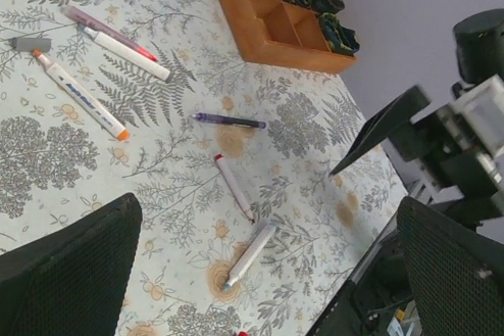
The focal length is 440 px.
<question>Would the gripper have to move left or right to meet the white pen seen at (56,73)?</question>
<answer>left</answer>
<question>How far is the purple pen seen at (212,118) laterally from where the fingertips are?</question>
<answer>7.5 centimetres left</answer>
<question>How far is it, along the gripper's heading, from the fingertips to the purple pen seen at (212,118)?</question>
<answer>about 28.2 centimetres</answer>
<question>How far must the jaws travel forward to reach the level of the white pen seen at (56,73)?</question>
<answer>about 22.6 centimetres</answer>
